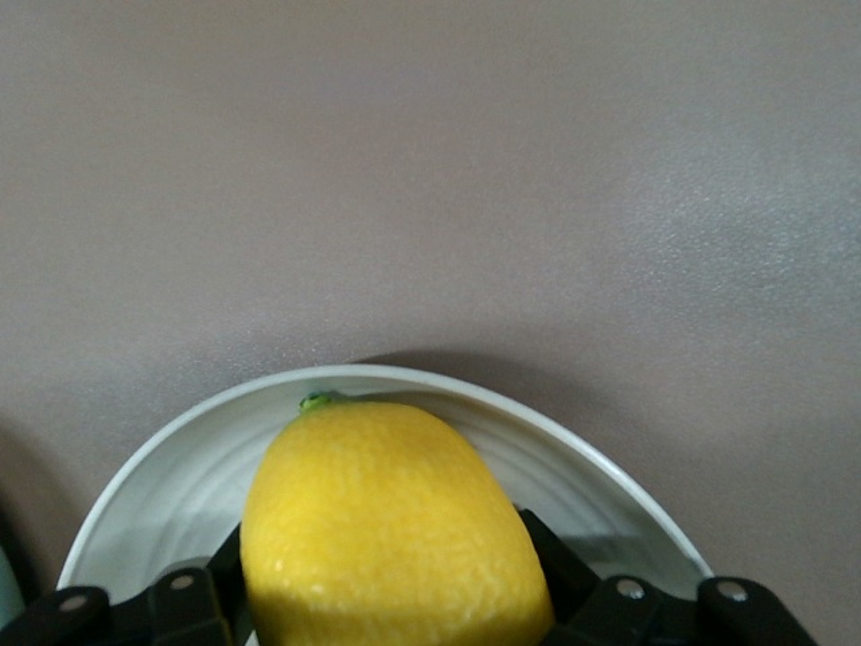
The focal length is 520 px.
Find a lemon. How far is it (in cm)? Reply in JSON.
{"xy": [384, 539], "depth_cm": 10.1}
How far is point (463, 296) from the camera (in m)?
0.152
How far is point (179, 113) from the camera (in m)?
0.173
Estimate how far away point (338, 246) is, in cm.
16.1
